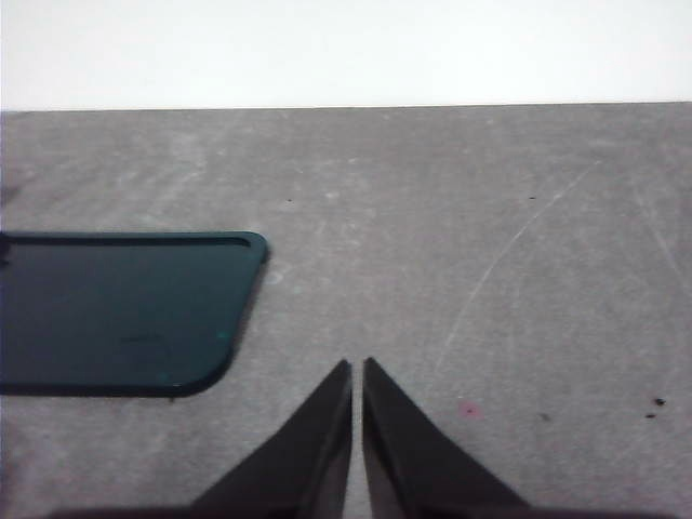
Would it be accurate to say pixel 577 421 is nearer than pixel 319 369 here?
Yes

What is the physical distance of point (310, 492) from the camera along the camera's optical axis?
7.1cm

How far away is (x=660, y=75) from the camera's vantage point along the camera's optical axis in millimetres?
653

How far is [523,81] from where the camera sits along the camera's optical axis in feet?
2.177

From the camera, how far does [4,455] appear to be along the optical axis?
237mm

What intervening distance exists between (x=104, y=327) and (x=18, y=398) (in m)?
0.060

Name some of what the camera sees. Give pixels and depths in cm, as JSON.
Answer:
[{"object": "dark tray", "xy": [119, 314], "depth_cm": 32.1}]

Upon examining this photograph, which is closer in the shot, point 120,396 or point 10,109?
point 120,396

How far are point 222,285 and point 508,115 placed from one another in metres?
0.470

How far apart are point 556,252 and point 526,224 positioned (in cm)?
4.4

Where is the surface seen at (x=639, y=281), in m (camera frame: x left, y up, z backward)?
(-0.198, -0.016, -0.340)

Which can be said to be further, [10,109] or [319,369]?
[10,109]

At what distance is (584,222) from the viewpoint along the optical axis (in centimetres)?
41.0

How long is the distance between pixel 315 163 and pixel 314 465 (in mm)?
473

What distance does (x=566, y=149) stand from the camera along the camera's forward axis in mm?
542

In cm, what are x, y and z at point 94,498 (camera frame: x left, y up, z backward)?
(11.6, -10.8, -21.8)

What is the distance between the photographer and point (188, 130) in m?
0.629

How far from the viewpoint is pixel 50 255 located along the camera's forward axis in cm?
38.3
